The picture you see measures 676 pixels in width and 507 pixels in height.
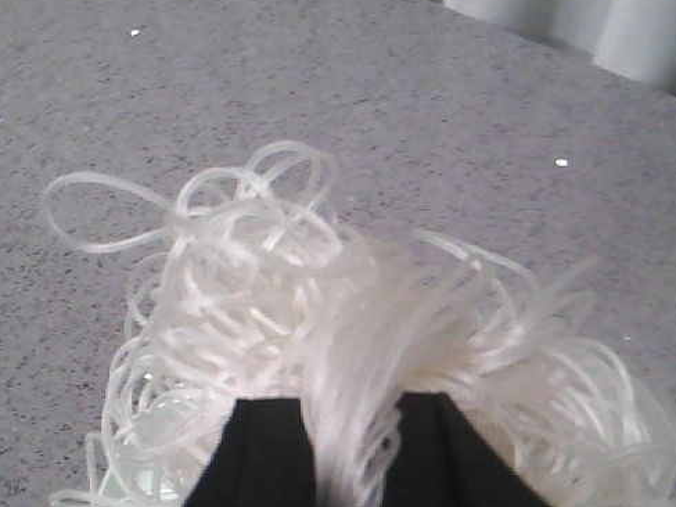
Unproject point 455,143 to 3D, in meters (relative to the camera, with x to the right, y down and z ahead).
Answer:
(0.081, -0.076, 0.477)

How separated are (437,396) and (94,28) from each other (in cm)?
54.7

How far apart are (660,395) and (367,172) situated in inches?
8.70

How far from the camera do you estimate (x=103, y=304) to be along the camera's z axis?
1.338ft

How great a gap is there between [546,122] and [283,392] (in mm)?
409

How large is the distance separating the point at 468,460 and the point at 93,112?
479mm

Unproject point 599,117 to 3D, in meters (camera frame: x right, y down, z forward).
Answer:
(0.184, -0.096, 0.488)

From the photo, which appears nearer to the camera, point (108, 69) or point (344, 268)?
point (344, 268)

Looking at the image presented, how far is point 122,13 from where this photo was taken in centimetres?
57.7

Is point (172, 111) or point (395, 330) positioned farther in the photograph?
point (172, 111)

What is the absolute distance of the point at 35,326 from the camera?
0.40m

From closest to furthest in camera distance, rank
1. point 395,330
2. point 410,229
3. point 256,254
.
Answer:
point 395,330, point 256,254, point 410,229

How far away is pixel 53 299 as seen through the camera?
411mm

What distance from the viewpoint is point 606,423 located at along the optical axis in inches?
6.41

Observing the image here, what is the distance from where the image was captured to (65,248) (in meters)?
0.43

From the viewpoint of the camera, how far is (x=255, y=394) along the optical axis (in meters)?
0.14

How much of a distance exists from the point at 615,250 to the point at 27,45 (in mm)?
472

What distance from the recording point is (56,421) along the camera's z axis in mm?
365

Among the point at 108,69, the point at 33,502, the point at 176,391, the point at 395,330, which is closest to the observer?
the point at 395,330

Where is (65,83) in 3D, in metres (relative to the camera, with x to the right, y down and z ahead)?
(-0.209, -0.130, 0.526)

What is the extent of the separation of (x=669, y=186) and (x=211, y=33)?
0.36 m

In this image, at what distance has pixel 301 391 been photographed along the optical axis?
11.5 cm
